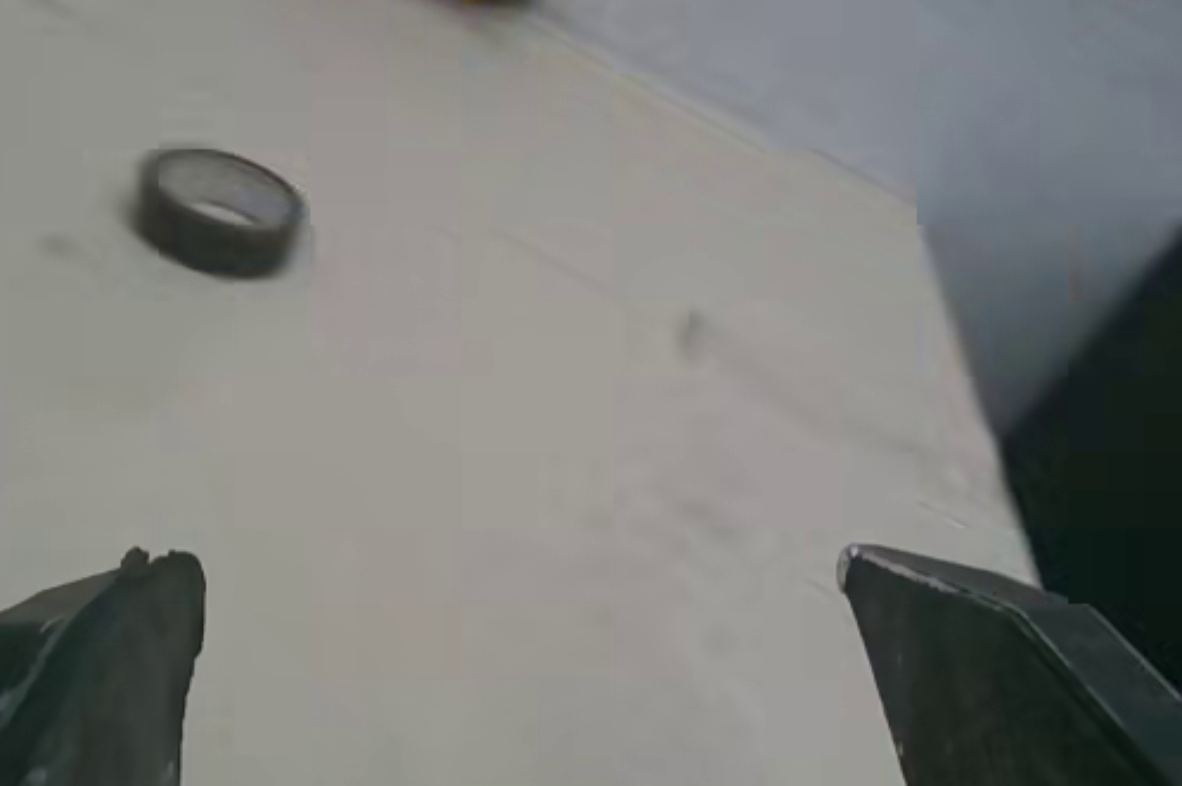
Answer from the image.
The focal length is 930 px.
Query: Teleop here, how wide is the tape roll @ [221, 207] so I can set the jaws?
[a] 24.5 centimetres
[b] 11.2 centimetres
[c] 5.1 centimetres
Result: c
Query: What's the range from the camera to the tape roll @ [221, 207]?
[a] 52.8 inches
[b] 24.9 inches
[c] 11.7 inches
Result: c
